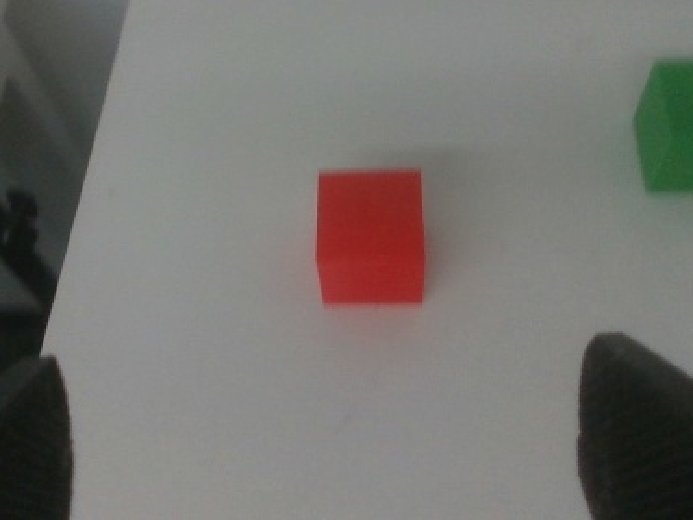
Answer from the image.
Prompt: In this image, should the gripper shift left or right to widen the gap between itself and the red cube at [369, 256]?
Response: left

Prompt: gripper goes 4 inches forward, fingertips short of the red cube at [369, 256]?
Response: yes

